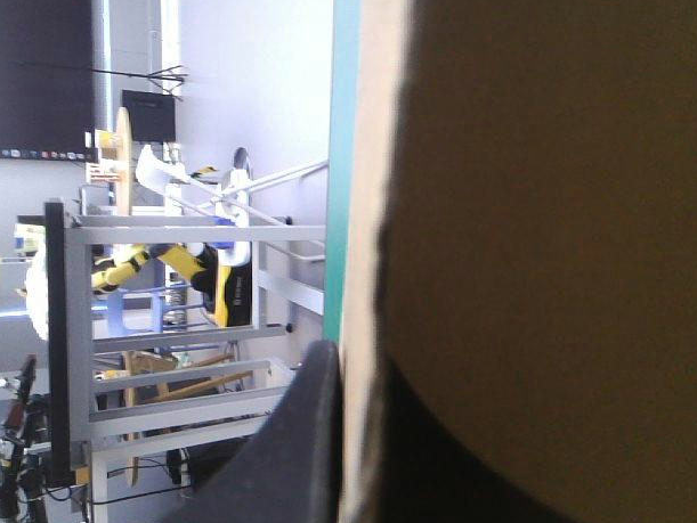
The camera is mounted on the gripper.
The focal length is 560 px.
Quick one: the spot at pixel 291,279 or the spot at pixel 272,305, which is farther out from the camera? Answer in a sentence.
The farther one is the spot at pixel 272,305.
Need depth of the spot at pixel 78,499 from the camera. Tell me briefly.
Maybe 2.15 meters.
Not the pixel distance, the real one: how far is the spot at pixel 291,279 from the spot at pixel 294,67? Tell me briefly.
Best guess: 1.07 meters.
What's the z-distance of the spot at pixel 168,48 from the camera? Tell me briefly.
5.46 meters, roughly.
